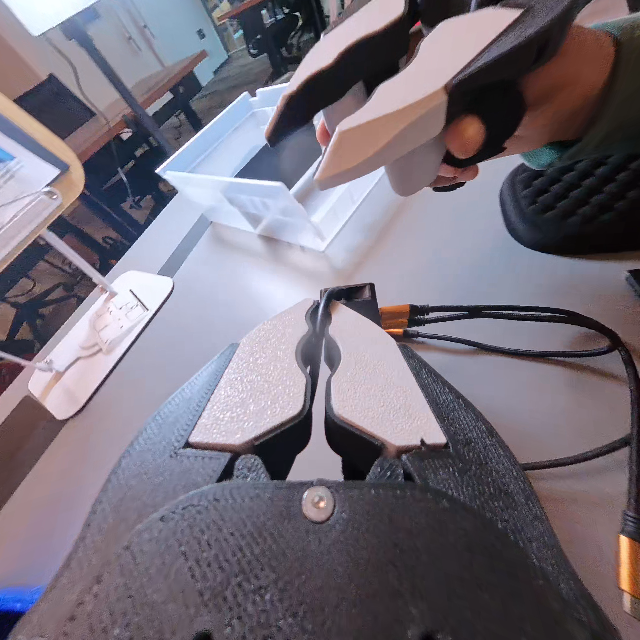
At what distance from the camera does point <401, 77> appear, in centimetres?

10.5 centimetres

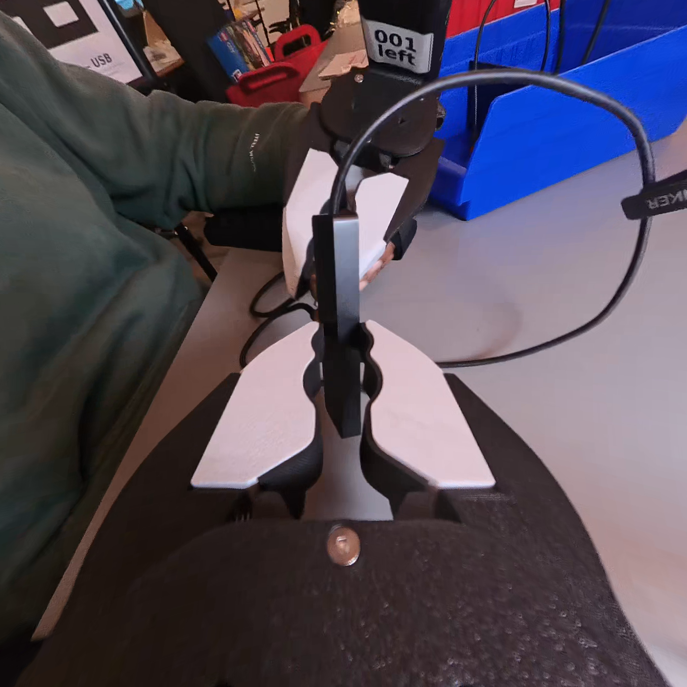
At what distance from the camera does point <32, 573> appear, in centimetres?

20.1 centimetres

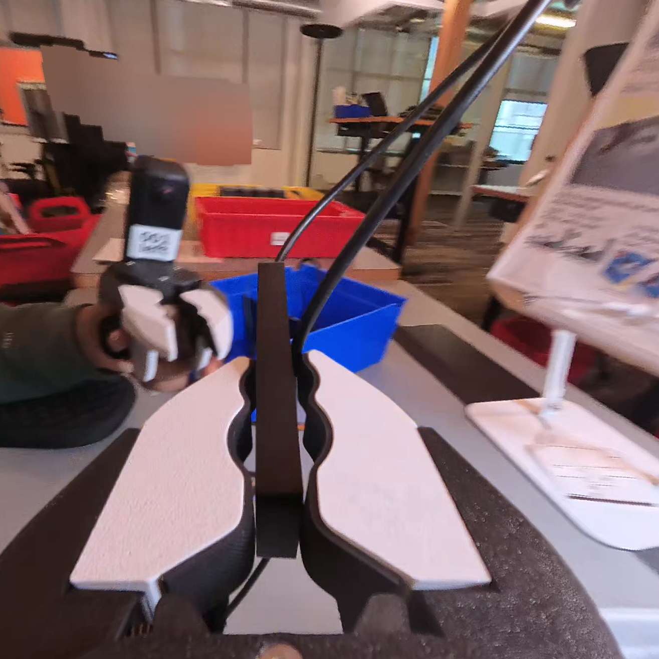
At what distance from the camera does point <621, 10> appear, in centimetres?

466.5 centimetres

